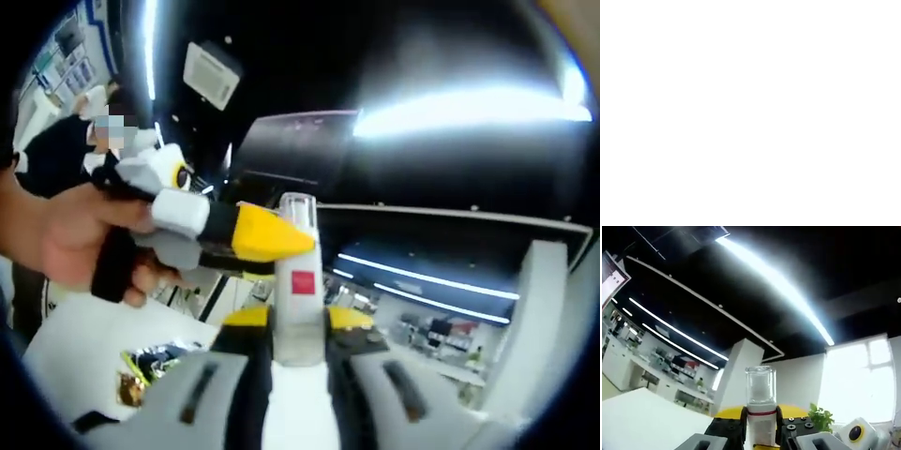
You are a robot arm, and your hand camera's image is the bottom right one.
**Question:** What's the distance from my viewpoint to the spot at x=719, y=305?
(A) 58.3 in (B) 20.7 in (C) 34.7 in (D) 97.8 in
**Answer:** (D) 97.8 in

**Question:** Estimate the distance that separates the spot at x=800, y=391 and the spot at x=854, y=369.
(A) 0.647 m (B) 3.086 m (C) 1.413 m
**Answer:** (C) 1.413 m

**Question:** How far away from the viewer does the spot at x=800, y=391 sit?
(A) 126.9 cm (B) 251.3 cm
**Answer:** (B) 251.3 cm

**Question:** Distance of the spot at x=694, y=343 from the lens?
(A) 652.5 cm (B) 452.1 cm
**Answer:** (B) 452.1 cm

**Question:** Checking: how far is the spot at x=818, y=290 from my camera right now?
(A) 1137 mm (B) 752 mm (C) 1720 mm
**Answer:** (C) 1720 mm

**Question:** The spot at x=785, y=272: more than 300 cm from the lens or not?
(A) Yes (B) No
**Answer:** (B) No

